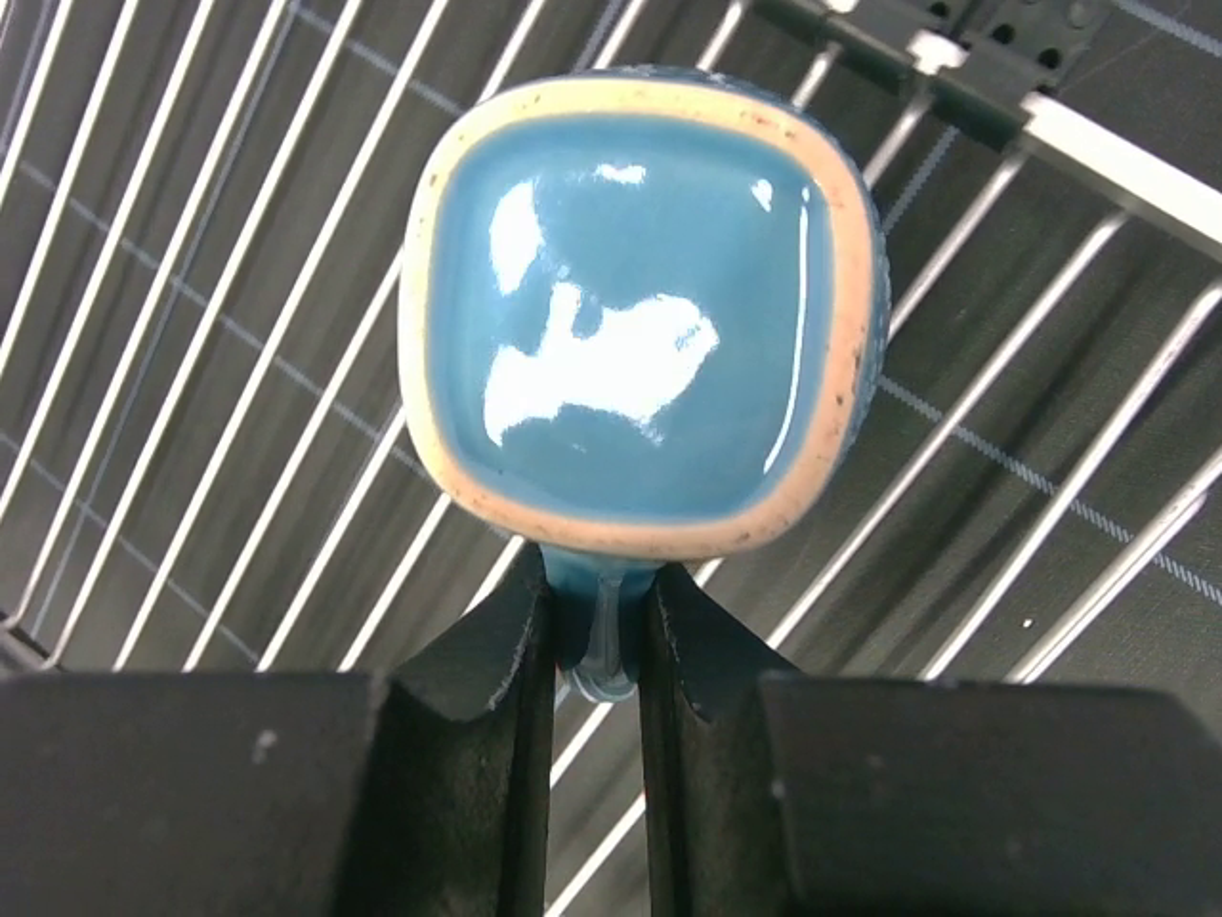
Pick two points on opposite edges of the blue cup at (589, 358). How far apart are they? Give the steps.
Actual size ≈ 6.4 cm
Opposite edges: (453, 500), (816, 125)
Apparent size = √((816 - 453)² + (500 - 125)²) = 522 px
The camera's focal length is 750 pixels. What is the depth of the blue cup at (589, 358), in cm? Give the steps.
Distance = focal length × actual size / apparent size = 750 × 6.4 / 522 = 9.2 cm
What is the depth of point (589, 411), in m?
0.093
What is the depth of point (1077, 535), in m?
0.203
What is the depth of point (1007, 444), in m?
0.205
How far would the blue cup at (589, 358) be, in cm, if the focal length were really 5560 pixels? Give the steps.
Distance = focal length × actual size / apparent size = 5560 × 6.4 / 522 = 68.2 cm
